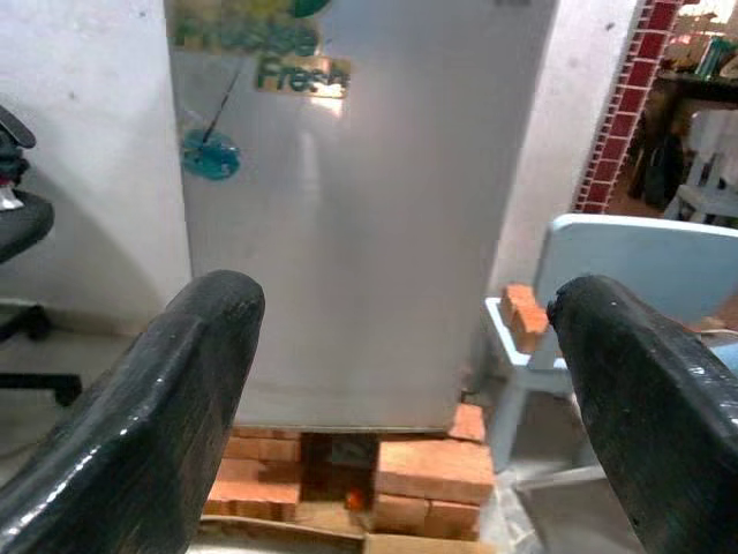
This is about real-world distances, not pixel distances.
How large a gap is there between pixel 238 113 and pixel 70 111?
69.4 cm

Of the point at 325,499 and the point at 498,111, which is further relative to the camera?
the point at 325,499

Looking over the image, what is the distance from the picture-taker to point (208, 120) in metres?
0.58

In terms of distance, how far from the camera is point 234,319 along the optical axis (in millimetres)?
83

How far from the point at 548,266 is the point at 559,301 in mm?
726

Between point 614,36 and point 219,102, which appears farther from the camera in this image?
point 614,36

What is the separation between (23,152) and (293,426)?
2.946 feet

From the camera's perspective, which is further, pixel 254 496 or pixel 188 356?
pixel 254 496

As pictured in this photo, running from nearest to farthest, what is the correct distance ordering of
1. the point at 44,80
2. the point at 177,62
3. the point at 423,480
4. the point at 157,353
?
1. the point at 157,353
2. the point at 177,62
3. the point at 423,480
4. the point at 44,80

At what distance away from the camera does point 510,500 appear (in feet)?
3.21

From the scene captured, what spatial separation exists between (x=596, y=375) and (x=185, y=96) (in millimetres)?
597

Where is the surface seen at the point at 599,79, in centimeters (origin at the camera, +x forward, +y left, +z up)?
(95.4, -47.0, 39.5)

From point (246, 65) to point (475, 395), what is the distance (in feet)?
2.81

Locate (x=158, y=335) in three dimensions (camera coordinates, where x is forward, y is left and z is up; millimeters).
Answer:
(72, 32, -10)

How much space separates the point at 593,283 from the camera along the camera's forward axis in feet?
0.30

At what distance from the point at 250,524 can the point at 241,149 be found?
66.6cm

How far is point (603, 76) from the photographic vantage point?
95.1 centimetres

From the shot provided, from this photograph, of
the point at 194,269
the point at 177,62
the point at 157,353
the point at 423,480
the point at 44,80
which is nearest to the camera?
the point at 157,353

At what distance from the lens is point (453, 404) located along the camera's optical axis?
2.758 feet

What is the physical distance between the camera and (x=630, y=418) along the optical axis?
0.245ft

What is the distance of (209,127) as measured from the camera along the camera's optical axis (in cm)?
58.4

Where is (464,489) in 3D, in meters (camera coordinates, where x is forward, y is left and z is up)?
(0.820, -0.166, -0.383)

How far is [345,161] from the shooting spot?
2.007 feet
